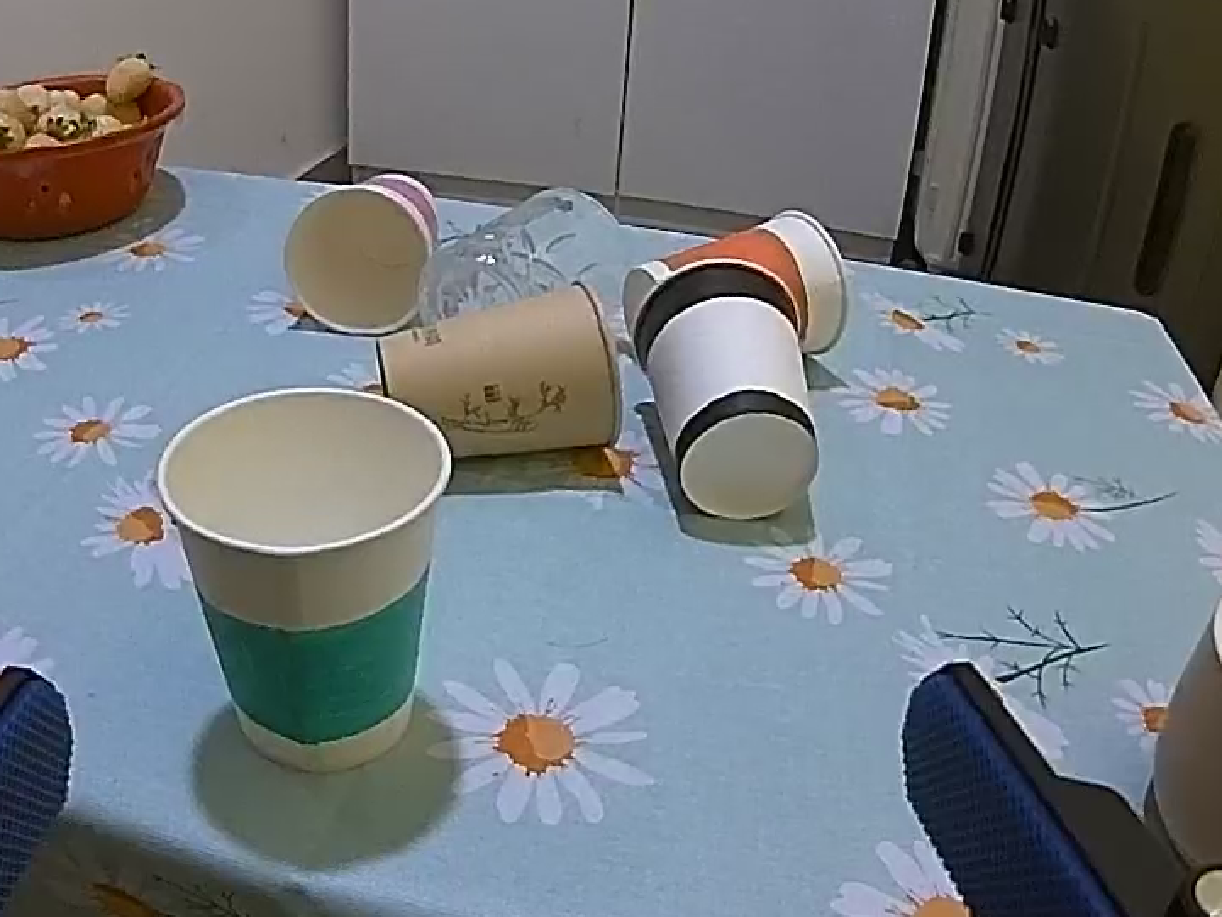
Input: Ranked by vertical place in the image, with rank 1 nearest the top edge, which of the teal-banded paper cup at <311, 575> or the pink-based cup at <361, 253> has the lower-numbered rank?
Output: The pink-based cup
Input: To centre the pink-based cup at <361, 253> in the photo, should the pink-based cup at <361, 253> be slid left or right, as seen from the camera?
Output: Right
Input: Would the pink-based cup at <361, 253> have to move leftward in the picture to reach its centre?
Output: No
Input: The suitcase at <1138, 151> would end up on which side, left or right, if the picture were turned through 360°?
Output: Right
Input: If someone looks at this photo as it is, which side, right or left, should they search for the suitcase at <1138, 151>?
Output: Right
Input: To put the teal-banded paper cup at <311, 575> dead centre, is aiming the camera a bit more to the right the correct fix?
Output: No
